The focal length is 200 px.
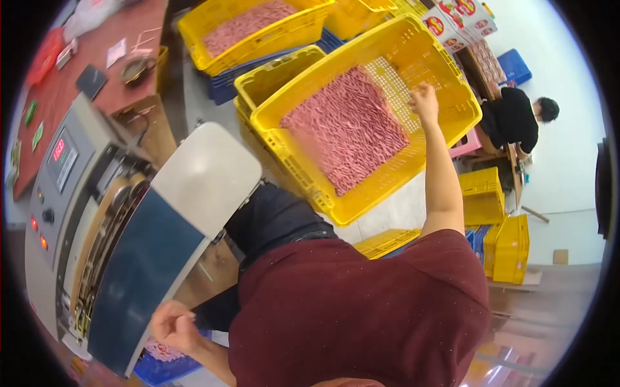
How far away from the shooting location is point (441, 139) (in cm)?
34.4

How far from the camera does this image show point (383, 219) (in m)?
1.258

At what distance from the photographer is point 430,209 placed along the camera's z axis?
33.5cm

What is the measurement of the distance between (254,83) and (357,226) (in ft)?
3.126

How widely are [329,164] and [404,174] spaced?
0.277 m

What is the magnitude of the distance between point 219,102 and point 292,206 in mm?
746

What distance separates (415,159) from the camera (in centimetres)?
52.8

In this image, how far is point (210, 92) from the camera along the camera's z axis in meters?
0.848

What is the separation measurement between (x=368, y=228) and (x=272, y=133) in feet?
3.056

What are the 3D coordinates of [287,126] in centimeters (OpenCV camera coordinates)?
(-7.9, -22.5, 68.0)

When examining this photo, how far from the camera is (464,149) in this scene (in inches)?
51.66

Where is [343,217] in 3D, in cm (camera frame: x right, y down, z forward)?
(10.1, 8.3, 57.0)

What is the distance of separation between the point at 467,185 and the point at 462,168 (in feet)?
3.459

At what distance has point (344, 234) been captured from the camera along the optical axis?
1.171m

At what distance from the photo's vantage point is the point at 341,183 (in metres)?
0.716

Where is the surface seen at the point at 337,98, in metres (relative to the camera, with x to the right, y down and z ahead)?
(0.100, -0.323, 0.652)

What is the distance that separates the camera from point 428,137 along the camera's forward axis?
0.370 metres

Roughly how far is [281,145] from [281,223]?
0.196 meters
